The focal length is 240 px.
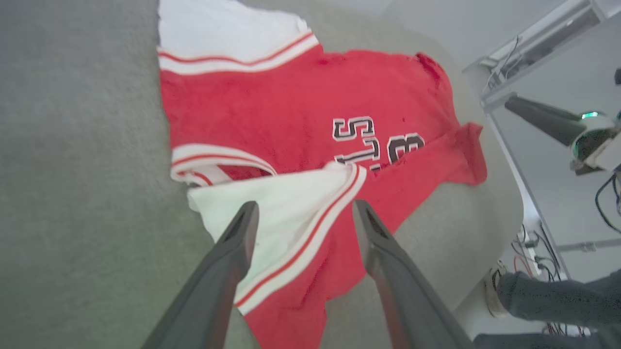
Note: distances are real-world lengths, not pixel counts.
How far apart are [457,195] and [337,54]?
0.27 metres

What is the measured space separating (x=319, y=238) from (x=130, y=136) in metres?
0.15

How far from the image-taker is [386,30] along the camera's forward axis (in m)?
0.43

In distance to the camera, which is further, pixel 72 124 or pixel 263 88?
pixel 263 88

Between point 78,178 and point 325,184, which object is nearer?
point 78,178

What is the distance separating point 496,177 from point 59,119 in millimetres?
600

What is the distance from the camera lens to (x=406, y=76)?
0.37 meters

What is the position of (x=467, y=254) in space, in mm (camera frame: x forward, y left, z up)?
(327, -220, -123)

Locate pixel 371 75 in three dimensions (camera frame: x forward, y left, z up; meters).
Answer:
(0.324, -0.083, 0.124)

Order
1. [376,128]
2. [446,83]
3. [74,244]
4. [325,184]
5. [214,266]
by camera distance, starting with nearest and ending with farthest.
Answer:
1. [214,266]
2. [74,244]
3. [325,184]
4. [376,128]
5. [446,83]

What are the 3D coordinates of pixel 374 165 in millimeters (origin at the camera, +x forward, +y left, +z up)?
(263, -70, 1)

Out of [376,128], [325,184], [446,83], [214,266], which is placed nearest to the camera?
[214,266]

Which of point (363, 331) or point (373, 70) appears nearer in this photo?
point (363, 331)

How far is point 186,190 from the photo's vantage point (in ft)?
0.54

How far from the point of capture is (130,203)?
0.15m

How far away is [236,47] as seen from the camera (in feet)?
0.73

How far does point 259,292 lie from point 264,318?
0.055 feet

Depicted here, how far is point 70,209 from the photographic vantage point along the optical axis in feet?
0.44

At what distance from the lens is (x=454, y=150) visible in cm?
36.5

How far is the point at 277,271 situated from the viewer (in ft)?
0.54

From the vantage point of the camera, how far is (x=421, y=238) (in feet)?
0.92

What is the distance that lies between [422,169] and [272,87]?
0.681 ft

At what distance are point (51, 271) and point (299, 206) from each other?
0.489 ft
